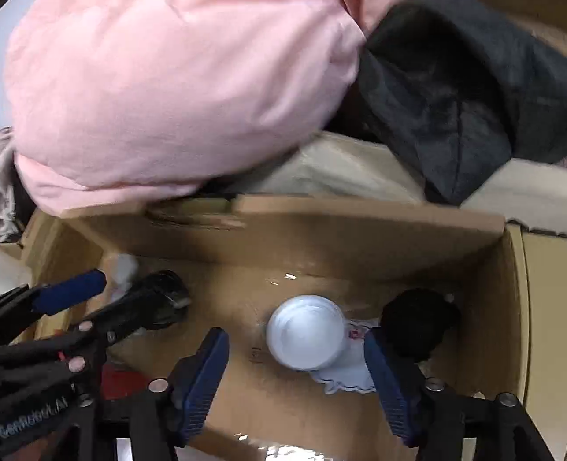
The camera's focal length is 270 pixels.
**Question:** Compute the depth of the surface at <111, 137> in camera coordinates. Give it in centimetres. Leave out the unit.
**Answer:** 13.6

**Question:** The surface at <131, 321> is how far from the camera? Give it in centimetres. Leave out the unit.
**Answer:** 13.2

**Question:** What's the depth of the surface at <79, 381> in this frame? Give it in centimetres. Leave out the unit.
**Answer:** 6.2

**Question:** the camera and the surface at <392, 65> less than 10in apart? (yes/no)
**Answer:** yes

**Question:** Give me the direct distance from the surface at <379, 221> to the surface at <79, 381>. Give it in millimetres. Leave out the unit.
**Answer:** 125

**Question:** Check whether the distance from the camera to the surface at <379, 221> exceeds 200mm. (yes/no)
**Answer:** no

